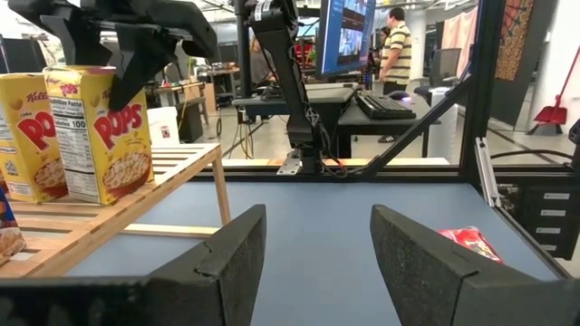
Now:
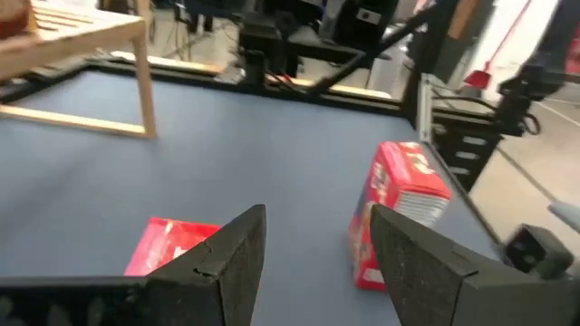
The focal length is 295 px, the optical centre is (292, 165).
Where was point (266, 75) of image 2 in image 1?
[323, 162]
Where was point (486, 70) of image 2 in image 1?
[558, 104]
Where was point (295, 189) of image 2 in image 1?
[365, 277]
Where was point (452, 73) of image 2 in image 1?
[518, 114]
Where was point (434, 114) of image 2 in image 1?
[500, 175]
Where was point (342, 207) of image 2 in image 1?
hidden
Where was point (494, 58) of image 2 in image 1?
[564, 91]
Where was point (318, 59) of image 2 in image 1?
[369, 134]
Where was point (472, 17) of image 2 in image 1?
[525, 57]
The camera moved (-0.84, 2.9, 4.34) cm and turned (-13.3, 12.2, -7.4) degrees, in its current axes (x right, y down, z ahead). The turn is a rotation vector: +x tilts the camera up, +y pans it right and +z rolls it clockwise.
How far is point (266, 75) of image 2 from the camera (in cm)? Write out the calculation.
In image 1: (323, 162)
Lens distortion: small
With the camera's turn undone = (323, 162) rotated by (13.3, -12.2, 7.4) degrees = (265, 92)
Shift in y = 92 - 75 = 17 px
Pixels from centre = 92 - 165 = -73 px
Depth = (focal length * move down - pixels from centre * move ahead) / shift = (295 * 2.9 - (-73) * 4.34) / 17 = (855.5 - (-316.82)) / 17 = 1172.32 / 17 = 69.0 cm
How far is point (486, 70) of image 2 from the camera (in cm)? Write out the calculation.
In image 1: (558, 104)
Lens distortion: small
With the camera's turn undone = (558, 104) rotated by (13.3, -12.2, 7.4) degrees = (481, 72)
Shift in x = 481 - 486 = -5 px, too small to triangulate
Depth by eye ≈ 373.1 cm
